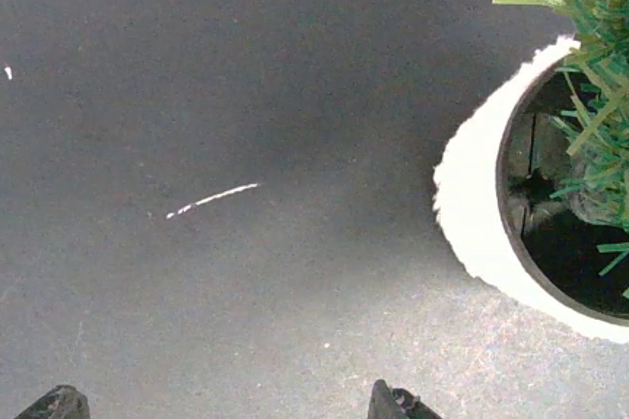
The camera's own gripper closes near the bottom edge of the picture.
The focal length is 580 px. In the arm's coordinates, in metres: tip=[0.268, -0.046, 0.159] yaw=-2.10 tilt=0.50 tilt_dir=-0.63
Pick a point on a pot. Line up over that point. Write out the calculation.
Pot: pixel (498, 155)
Spot straight below the gripper: (216, 313)
Offset right in the picture ≈ 0.088 m
Offset up in the picture ≈ 0.059 m
Picture right, in the arm's axes = (cos(yaw), sin(yaw)) = (cos(-2.10), sin(-2.10)) = (-0.505, -0.863)
Picture up, in the arm's axes = (-sin(yaw), cos(yaw)) = (0.863, -0.505)
Move = offset right × picture right + offset up × picture up = 0.088 × (-0.505, -0.863) + 0.059 × (0.863, -0.505) = (0.006, -0.106) m
Goal = tip + move = (0.268, -0.046) + (0.006, -0.106) = (0.274, -0.152) m
Distance to move = √(0.006² + (-0.106)²) = 0.106 m
Lined up already (within 0.02 m)? 0.106 ≥ 0.02, so no
